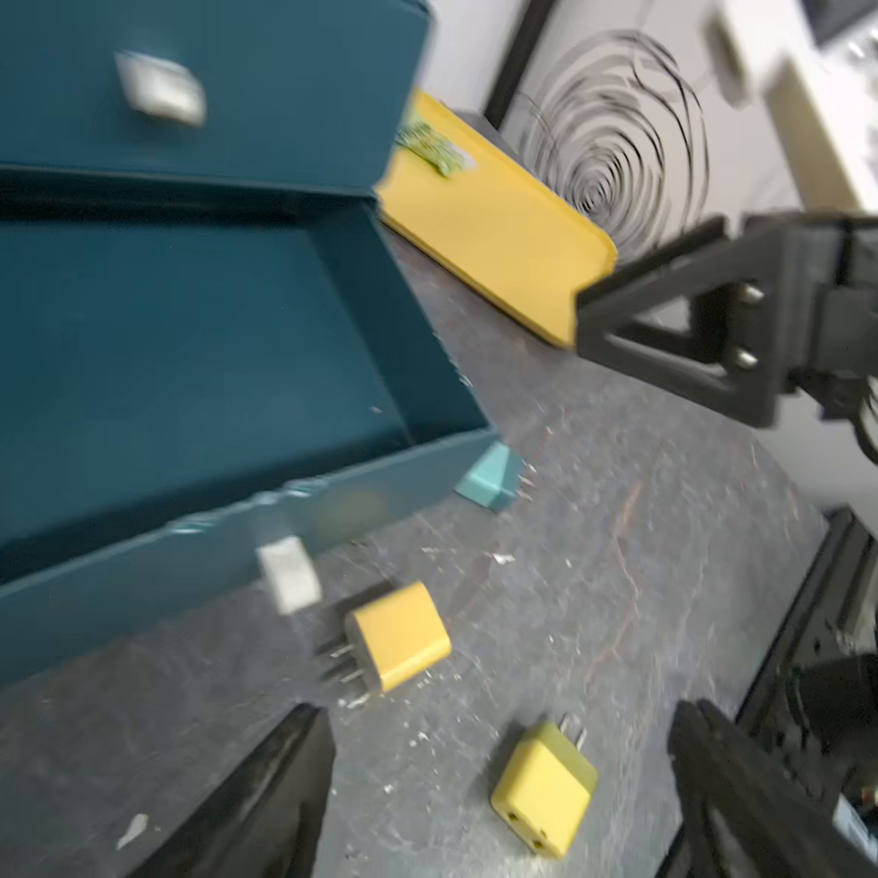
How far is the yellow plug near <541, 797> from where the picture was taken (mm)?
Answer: Approx. 250 mm.
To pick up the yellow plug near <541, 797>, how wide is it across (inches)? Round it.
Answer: Approx. 2 in.
